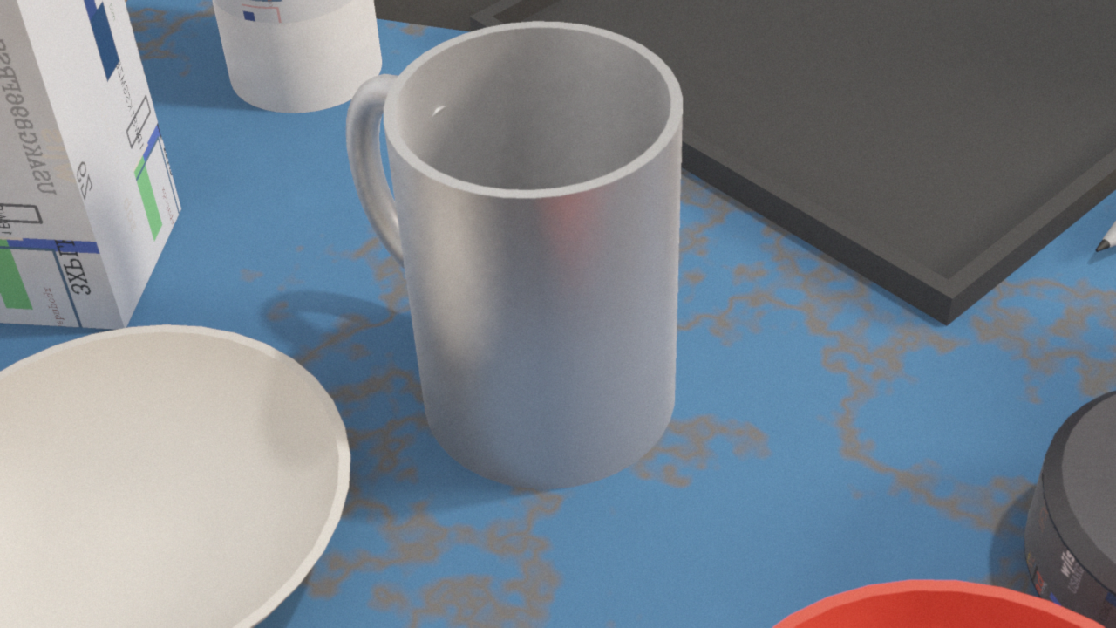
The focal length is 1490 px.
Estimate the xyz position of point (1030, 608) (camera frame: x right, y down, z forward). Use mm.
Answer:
(108, 67, 340)

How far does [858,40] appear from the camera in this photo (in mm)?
585

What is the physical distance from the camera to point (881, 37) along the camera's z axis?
586 millimetres

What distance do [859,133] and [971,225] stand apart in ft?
0.199

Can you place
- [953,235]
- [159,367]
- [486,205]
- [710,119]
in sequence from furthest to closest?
[710,119], [953,235], [159,367], [486,205]

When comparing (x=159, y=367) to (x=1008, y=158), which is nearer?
(x=159, y=367)

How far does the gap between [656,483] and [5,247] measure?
21.5 centimetres

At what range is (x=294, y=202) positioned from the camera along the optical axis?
1.735 feet

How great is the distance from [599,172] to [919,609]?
0.160m

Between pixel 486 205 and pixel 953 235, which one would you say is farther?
pixel 953 235

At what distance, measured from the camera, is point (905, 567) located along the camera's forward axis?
1.330 ft

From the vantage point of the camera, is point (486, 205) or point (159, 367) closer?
point (486, 205)

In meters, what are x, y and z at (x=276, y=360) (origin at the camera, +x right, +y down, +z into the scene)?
(-0.082, 0.014, 0.435)

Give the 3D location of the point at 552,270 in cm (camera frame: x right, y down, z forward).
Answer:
(-0.1, -1.1, 37.2)

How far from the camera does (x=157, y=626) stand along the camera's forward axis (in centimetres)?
39.5

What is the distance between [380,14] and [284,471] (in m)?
0.258

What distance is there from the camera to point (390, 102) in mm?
386

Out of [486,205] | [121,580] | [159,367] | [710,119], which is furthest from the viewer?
[710,119]

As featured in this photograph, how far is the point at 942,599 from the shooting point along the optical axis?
0.345m

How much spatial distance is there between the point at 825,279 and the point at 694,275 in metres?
0.043

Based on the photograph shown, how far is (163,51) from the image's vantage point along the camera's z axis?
60.3cm

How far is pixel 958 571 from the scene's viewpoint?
15.89 inches

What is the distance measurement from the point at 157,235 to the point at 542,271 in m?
0.190
